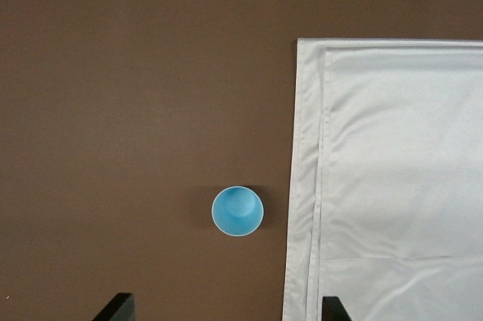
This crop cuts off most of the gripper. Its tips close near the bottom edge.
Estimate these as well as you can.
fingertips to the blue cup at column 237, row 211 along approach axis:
389 millimeters
